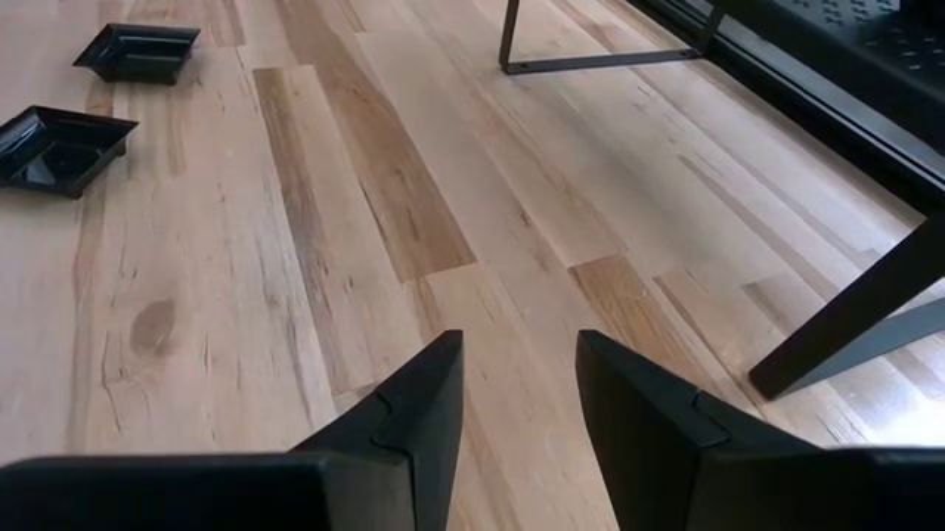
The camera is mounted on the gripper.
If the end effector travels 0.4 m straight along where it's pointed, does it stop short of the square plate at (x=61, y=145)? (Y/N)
N
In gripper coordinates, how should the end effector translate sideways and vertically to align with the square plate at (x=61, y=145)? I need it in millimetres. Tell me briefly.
You'd move 254 mm left and 27 mm up.
